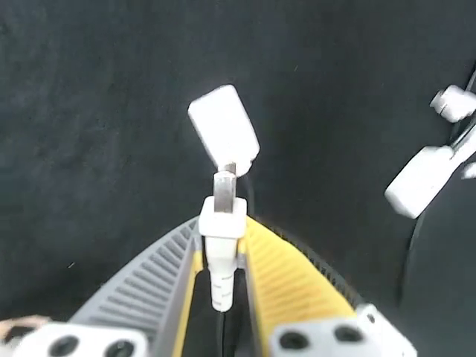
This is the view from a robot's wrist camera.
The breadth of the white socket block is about 3.6 cm.
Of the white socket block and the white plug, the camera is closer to the white plug.
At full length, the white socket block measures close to 6.1 cm.
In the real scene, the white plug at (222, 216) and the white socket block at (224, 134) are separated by 11.6 cm, point to point.
